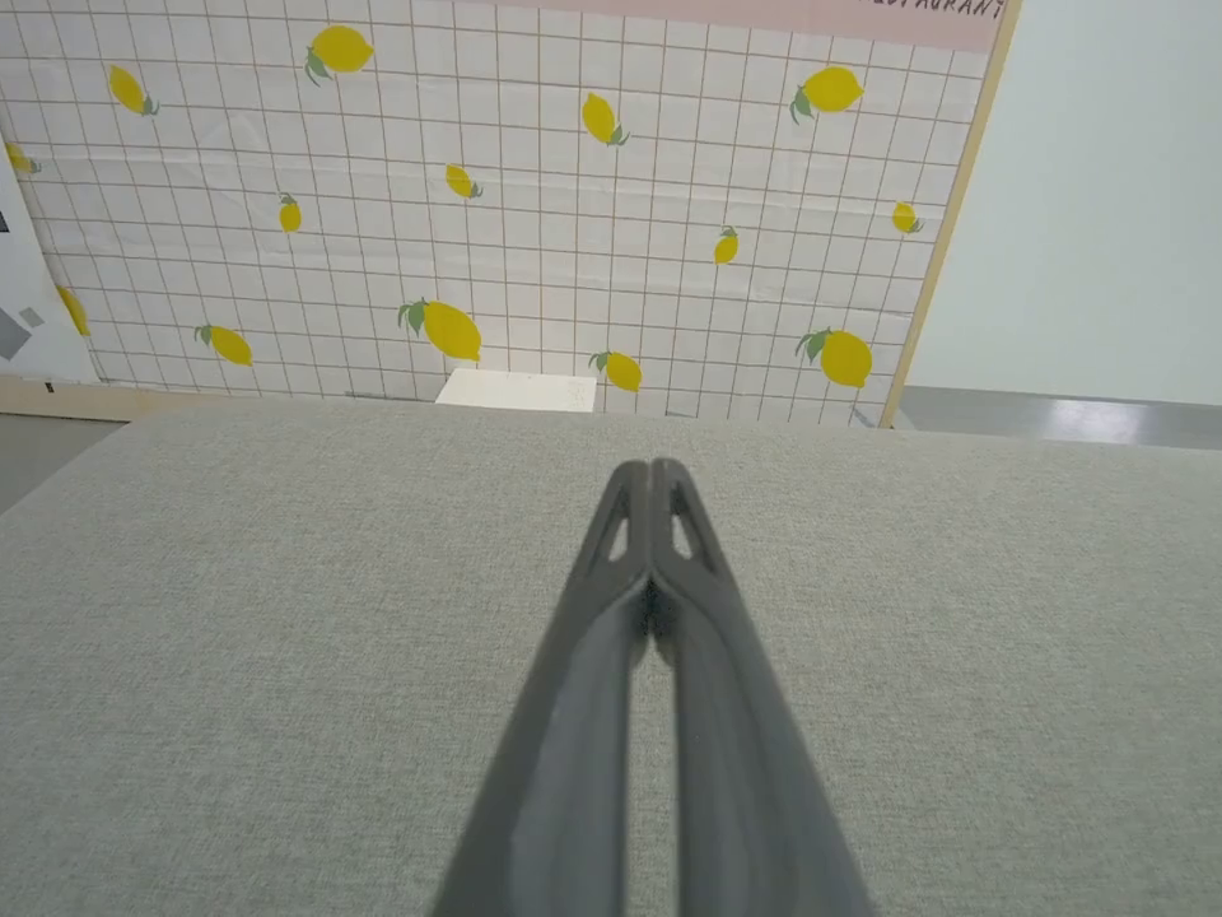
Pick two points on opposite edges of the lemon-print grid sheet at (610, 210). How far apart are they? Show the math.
Physical size ~ 123.3 cm
Edges: (23, 182), (937, 227)
Size in pixels = sqrt((937 - 23)**2 + (227 - 182)**2) = 915 px
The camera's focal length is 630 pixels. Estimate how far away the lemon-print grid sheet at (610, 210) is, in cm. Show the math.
Distance = focal length * physical size / size in pixels = 630 * 123.3 / 915 = 84.9 cm
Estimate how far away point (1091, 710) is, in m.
0.24
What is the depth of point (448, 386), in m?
0.92
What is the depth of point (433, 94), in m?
0.76
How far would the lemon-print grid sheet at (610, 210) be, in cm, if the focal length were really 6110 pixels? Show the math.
Distance = focal length * physical size / size in pixels = 6110 * 123.3 / 915 = 823.3 cm
